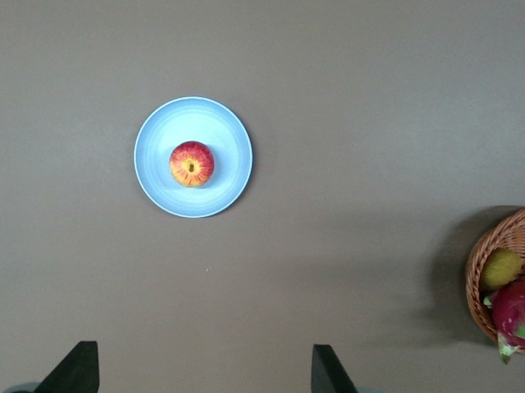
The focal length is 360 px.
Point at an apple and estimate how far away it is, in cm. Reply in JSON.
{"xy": [191, 159], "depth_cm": 56.4}
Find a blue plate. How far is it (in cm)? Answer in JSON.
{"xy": [197, 119], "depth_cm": 60.6}
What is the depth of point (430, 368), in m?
0.650
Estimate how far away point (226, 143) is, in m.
0.608
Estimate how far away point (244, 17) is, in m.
0.586
